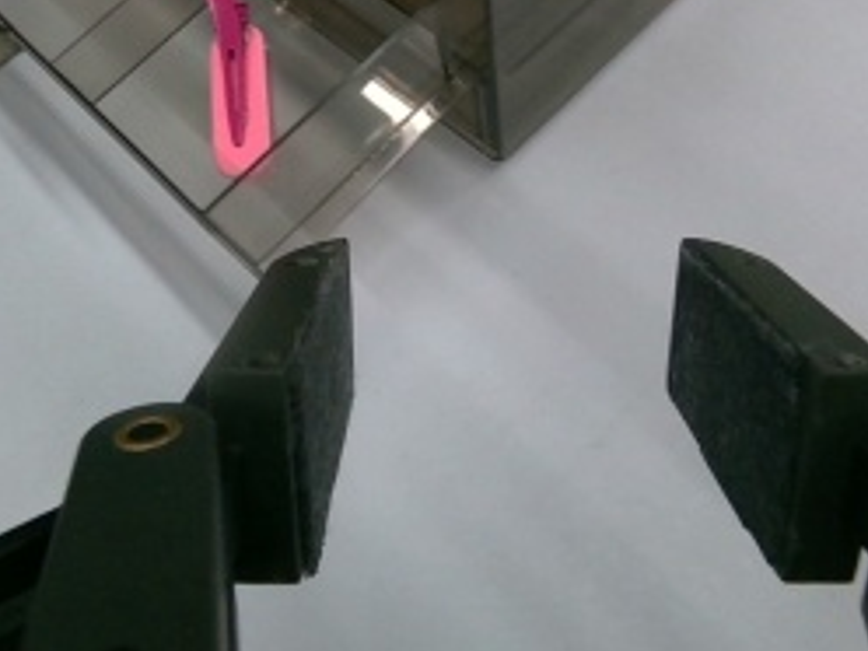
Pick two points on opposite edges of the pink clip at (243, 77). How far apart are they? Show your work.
Actual span: about 1.4 cm
Endpoints: (212, 79), (268, 76)
Span in the image = sqrt((268 - 212)^2 + (79 - 76)^2) = 56 px
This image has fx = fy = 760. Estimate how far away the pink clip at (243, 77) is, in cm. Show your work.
Distance from the camera = focal length * actual span / span in the image = 760 * 1.4 / 56 = 19.0 cm
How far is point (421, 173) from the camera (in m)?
0.216
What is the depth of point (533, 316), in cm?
19.3
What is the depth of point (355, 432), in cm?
18.5
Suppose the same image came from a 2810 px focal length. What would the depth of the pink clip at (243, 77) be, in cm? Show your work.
Distance from the camera = focal length * actual span / span in the image = 2810 * 1.4 / 56 = 70.2 cm
